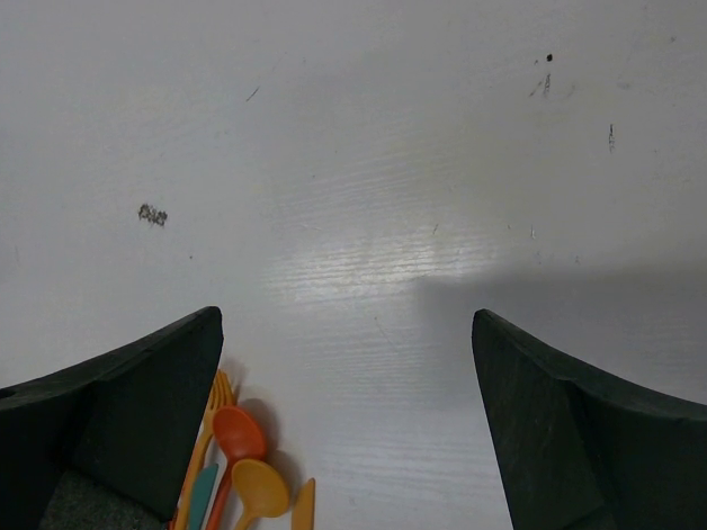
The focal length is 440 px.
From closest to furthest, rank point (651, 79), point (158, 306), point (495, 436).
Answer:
point (495, 436)
point (651, 79)
point (158, 306)

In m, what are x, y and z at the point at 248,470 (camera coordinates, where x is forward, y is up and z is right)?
(0.269, -0.125, -0.064)

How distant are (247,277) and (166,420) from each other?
0.565ft

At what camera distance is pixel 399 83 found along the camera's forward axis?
0.23 metres

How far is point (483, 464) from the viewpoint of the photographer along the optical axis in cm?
21.6

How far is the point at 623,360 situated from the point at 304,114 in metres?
0.20

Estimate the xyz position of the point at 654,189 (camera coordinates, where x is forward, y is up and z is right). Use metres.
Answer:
(0.180, 0.031, 0.126)

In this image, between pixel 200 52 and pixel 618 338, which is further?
pixel 200 52

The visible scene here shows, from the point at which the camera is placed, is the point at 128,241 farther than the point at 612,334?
Yes

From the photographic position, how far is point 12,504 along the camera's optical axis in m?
0.07

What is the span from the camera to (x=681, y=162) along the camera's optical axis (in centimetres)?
17.5

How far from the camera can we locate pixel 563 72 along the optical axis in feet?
0.64

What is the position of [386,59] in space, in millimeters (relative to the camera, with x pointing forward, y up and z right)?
(231, 108, 17)

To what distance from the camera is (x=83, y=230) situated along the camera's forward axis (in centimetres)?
35.0

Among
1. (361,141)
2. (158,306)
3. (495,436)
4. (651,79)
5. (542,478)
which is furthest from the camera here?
(158,306)

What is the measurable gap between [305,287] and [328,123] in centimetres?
9.4

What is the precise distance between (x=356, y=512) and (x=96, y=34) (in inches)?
15.01

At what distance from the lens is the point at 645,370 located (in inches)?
7.24

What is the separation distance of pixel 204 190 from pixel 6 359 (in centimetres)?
28.3

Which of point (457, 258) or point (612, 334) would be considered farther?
point (457, 258)

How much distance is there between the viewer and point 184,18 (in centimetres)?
29.3

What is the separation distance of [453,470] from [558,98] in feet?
0.61

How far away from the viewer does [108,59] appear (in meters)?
0.33
